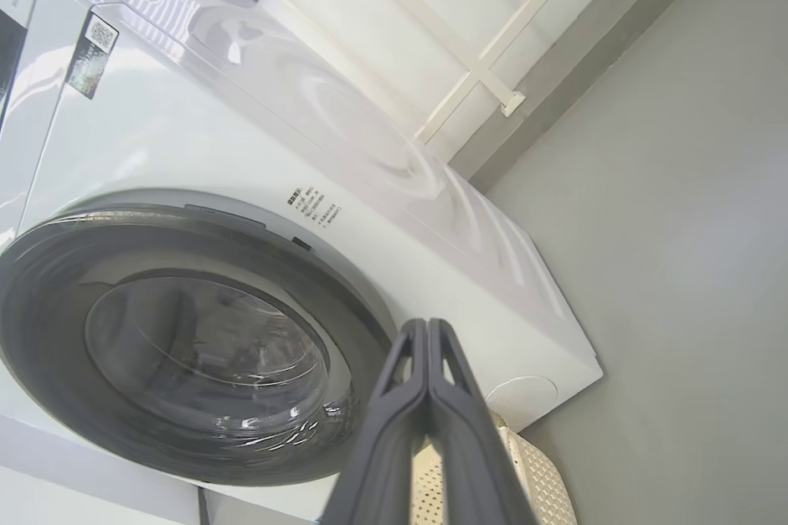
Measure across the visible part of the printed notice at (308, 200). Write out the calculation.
Real span ≈ 4.6 cm
Edges: (294, 189), (333, 220)
Span in the image = √((333 - 294)² + (220 - 189)²) = 50 px
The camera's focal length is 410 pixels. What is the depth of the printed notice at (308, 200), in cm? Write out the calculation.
Depth = focal length × real span / span in the image = 410 × 4.6 / 50 = 37.7 cm
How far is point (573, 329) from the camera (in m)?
0.572
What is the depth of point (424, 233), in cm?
45.1
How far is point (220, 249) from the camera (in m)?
0.376
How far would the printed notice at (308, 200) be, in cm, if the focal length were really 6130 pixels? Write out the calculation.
Depth = focal length × real span / span in the image = 6130 × 4.6 / 50 = 564.0 cm
